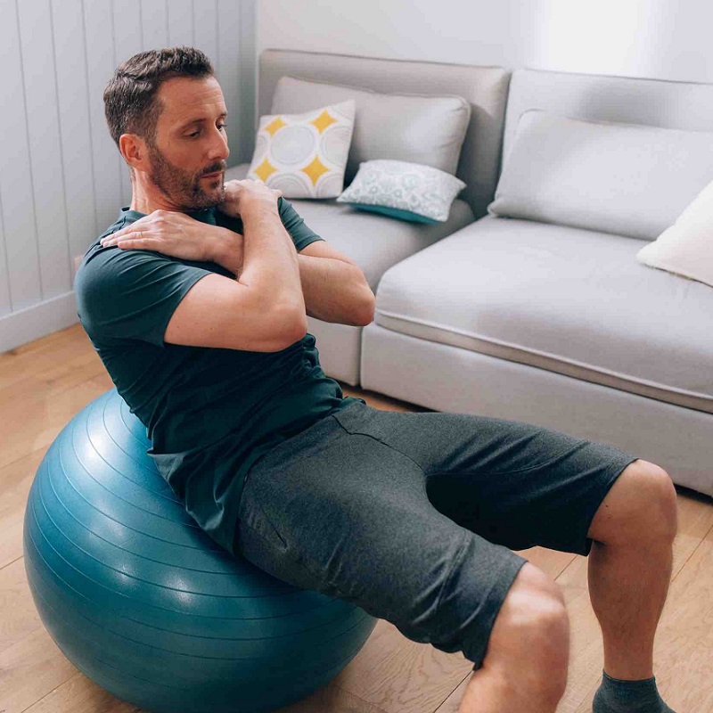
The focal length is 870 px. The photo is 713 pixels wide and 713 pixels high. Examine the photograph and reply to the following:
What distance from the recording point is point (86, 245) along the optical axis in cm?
320

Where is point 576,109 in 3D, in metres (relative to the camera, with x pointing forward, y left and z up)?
(2.97, -0.75, 0.84)

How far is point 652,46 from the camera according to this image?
2.91 metres

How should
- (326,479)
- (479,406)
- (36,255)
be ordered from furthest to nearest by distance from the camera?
(36,255), (479,406), (326,479)

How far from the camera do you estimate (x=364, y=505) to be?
1276 millimetres

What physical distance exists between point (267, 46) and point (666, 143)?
1799 mm

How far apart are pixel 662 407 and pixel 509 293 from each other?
496mm

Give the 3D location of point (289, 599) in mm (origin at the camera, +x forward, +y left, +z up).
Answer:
(1417, 109, -395)

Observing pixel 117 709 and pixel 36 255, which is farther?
pixel 36 255

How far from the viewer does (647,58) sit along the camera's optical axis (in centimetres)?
293

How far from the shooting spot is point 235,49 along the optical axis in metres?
3.65

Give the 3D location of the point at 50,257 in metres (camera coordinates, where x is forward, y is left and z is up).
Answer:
(3.05, 1.07, 0.35)

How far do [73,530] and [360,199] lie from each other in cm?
177

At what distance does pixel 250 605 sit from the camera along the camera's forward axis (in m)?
1.40

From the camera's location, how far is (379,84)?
10.8 ft

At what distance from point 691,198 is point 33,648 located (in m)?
2.13

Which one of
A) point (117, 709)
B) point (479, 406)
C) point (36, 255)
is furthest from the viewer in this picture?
point (36, 255)

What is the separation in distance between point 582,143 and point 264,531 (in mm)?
1943

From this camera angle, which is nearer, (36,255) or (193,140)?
(193,140)

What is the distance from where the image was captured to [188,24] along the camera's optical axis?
132 inches

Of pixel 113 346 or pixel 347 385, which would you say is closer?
pixel 113 346

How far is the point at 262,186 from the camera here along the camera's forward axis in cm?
164

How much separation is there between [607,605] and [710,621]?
563mm
